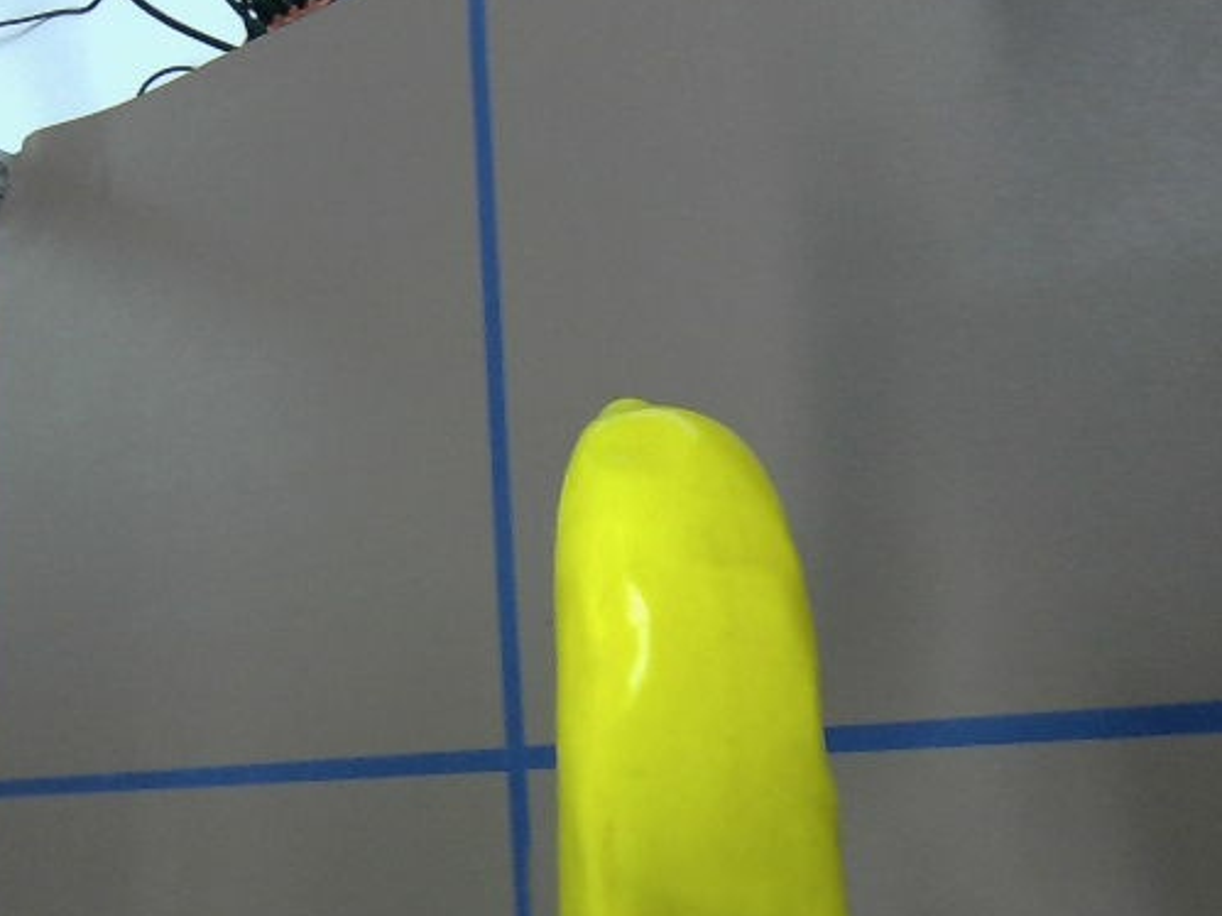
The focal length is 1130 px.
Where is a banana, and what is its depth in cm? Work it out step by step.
Location: (704, 900)
Edges: (560, 762), (827, 759)
Size in the image = √((827 − 560)² + (762 − 759)²) = 267 px
Real size ≈ 2.7 cm
Depth = focal length × real size / size in the image = 1130 × 2.7 / 267 = 11.4 cm
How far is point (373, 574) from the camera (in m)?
0.55
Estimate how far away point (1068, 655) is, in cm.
39.0
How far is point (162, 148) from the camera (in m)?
0.66
